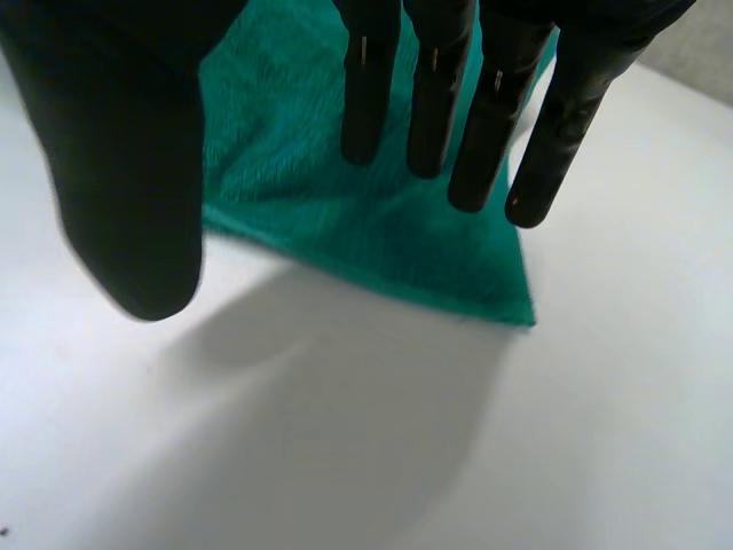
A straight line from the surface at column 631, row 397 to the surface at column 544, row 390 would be 40 mm long.
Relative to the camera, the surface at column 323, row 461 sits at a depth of 130 mm.
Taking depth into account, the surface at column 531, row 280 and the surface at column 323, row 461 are 126 mm apart.
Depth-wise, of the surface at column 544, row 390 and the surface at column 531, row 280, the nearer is the surface at column 544, row 390.
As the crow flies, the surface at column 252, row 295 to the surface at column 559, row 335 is 125 mm.
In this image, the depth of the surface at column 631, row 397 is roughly 176 mm.
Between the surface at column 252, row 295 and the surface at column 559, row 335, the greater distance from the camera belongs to the surface at column 559, row 335.
